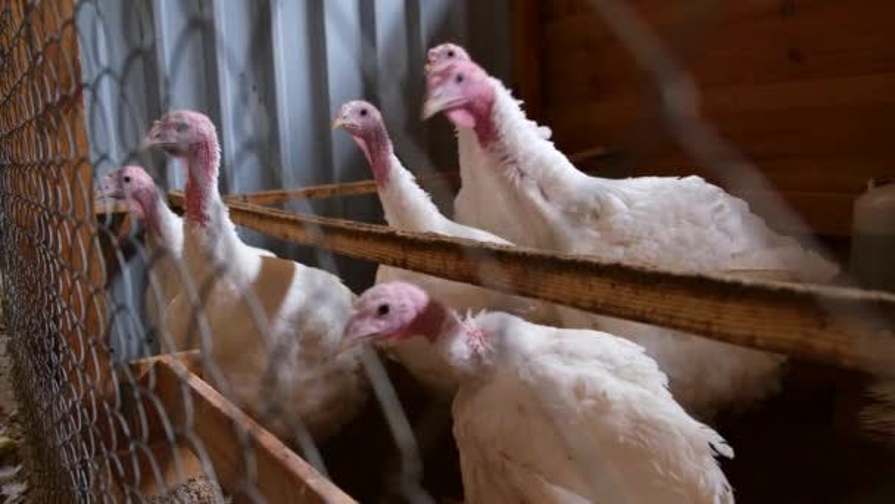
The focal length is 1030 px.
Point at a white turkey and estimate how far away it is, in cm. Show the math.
Pixel: (621, 232)
Endpoints: (427, 78), (780, 358)
Span in the image = sqrt((780 - 427)^2 + (358 - 78)^2) = 451 px
Physical span ≈ 73.0 cm
Distance = focal length * physical span / span in the image = 1030 * 73.0 / 451 = 166.7 cm
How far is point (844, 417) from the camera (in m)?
1.710
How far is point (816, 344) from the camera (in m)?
0.774
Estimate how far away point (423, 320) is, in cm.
143.6
